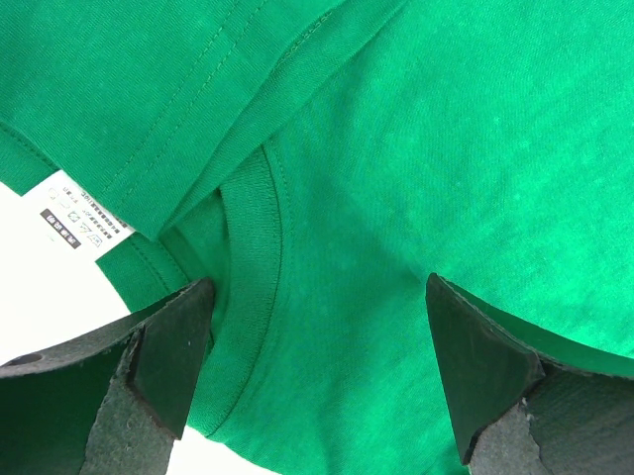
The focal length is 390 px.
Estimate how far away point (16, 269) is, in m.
0.146
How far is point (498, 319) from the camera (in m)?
0.099
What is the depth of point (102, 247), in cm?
14.3
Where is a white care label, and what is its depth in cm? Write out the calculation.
Location: (73, 220)
Endpoints: (35, 187), (110, 249)
Size in the image = sqrt((110 - 35)^2 + (249 - 187)^2) = 97 px
Real size: about 3.3 cm
Distance from the camera = focal length * real size / size in the image = 390 * 3.3 / 97 = 13.3 cm
